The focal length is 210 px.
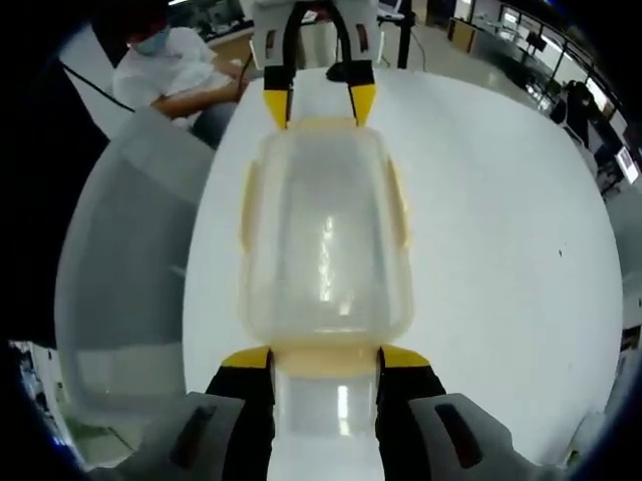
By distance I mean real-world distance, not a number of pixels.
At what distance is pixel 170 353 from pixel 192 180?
0.860 ft

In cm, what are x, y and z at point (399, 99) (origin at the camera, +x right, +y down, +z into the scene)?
(14.4, -28.2, 31.6)

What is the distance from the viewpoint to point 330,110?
313mm

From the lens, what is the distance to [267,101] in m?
0.148

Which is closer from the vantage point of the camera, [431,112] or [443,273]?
[443,273]

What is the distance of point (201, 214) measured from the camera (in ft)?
0.872

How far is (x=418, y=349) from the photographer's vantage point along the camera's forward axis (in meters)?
0.186

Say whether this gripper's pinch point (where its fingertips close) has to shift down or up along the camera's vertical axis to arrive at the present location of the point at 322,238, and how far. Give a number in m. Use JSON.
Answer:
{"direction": "up", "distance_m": 0.062}

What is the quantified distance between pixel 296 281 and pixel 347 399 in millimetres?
136

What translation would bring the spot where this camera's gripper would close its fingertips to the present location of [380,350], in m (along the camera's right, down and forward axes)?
(0.019, -0.001, -0.027)

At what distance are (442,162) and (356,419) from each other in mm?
346

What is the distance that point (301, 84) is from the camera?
35.9cm

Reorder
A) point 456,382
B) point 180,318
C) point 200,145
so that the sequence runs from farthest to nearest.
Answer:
point 200,145 > point 180,318 > point 456,382

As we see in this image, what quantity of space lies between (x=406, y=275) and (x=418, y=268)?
1.8 cm

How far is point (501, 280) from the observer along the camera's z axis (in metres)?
0.196

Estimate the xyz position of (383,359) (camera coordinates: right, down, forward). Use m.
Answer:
(0.028, 0.054, 0.089)

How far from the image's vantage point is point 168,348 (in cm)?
21.2

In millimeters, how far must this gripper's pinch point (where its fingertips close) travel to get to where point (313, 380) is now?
101

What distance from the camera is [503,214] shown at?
0.732ft

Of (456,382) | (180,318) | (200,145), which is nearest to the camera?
(456,382)

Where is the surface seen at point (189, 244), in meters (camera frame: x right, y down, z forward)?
(-0.204, -0.005, 0.275)

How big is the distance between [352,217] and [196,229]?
21.6 cm

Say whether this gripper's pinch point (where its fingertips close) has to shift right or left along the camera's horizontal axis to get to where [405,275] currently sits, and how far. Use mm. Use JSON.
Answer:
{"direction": "right", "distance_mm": 74}

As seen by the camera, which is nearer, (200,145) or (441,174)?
(441,174)

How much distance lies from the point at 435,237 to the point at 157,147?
0.402m

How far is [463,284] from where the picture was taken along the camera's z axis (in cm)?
20.2

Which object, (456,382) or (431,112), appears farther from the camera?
(431,112)
